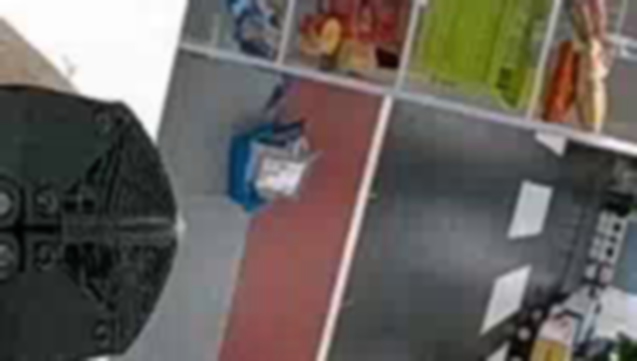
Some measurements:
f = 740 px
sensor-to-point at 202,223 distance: 2.22 meters
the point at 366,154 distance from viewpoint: 3.19 meters
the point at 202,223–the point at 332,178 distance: 0.86 meters
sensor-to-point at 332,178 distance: 2.97 meters
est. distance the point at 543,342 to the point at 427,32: 7.73 meters
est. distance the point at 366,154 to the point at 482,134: 1.84 meters
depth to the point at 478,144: 4.81 meters
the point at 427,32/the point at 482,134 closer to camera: The point at 427,32
